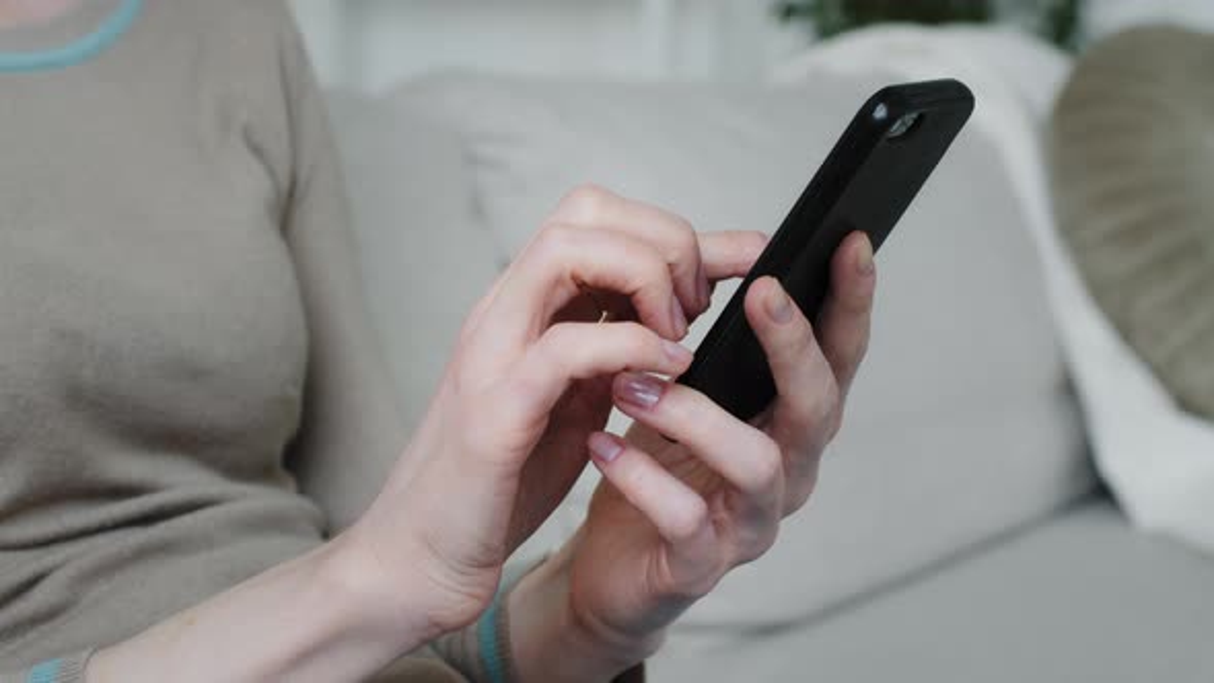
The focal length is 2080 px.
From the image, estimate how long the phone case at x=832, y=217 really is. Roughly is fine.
13 cm
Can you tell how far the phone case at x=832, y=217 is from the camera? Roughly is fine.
68 cm
